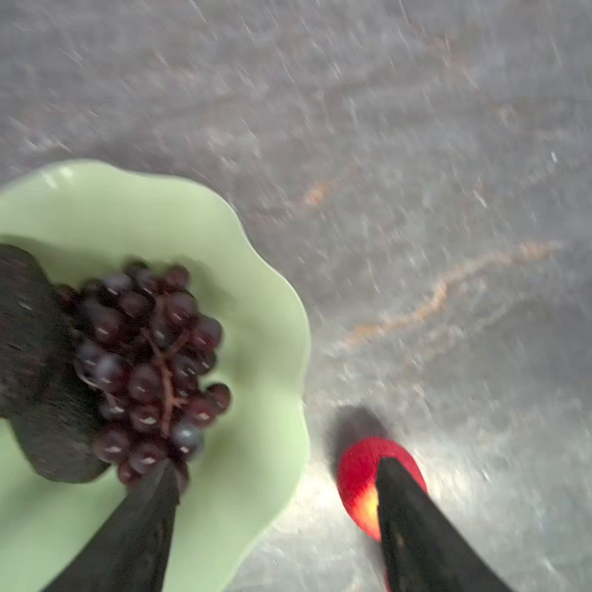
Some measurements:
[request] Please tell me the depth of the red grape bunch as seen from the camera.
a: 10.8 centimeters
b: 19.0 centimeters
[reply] b
